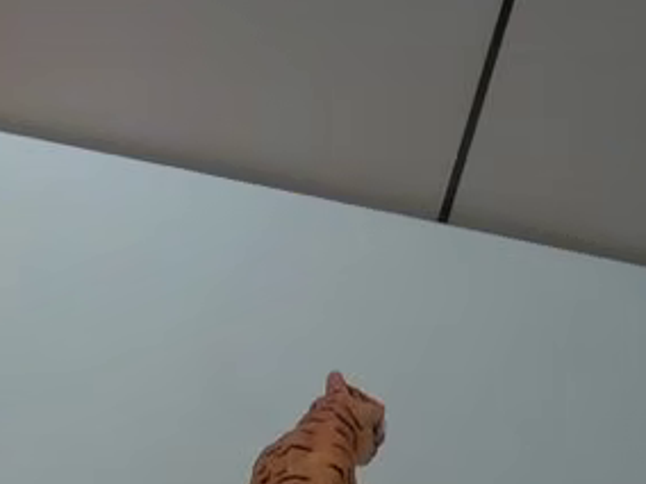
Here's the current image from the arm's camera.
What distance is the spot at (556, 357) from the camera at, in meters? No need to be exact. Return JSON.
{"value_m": 0.35}

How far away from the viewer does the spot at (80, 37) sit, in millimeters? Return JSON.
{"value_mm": 390}

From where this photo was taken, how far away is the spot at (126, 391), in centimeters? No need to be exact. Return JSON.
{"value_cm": 28}

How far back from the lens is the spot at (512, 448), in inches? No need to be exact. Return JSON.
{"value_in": 12}

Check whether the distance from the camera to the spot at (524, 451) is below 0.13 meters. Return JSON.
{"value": false}

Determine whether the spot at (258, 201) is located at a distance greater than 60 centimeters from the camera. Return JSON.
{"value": false}

